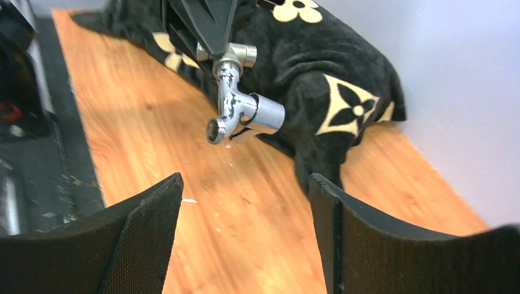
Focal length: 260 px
(1) In gripper-forward terms, how far away is the faucet from the tips? Roughly is fine.
Solution: 7 centimetres in the pointing direction.
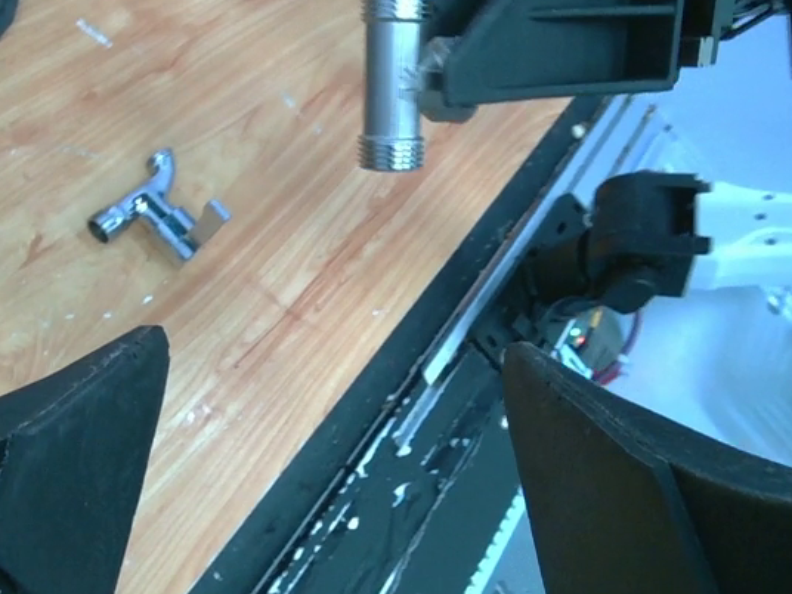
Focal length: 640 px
(2) In gripper-forward terms, how far away is the stubby fitting located at (396, 2) from the tips? Roughly is fine.
Solution: 8 centimetres in the pointing direction.
